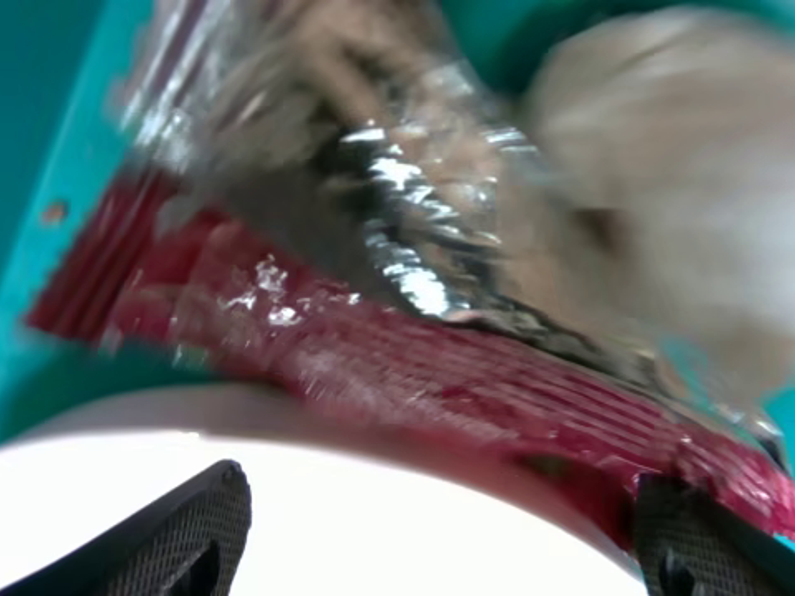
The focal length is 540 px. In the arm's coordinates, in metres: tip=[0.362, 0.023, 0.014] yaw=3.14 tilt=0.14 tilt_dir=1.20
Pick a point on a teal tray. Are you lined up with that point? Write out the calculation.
Teal tray: pixel (20, 60)
Spot straight below the gripper: (444, 419)
Error right in the image ≈ -0.055 m
Error up in the image ≈ 0.069 m
Image right, in the arm's axes = (cos(yaw), sin(yaw)) = (cos(3.14), sin(3.14)) = (-1.000, 0.002)
Image up, in the arm's axes = (-sin(yaw), cos(yaw)) = (-0.002, -1.000)
Move = error right × image right + error up × image up = -0.055 × (-1.000, 0.002) + 0.069 × (-0.002, -1.000) = (0.055, -0.069) m
Goal = tip + move = (0.362, 0.023) + (0.055, -0.069) = (0.417, -0.046) m
Distance to move = √(0.055² + (-0.069)²) = 0.088 m
Lined up (within 0.02 m)? 0.088 ≥ 0.02, so no
